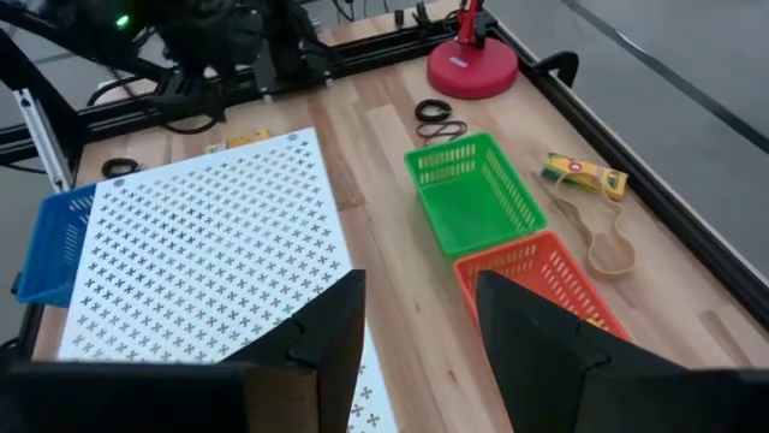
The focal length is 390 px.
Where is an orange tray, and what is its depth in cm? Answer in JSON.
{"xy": [532, 260], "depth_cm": 41.4}
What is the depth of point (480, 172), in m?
0.52
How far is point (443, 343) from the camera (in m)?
0.40
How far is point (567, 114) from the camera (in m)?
0.57
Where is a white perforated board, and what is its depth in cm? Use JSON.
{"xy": [214, 247], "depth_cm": 32.0}
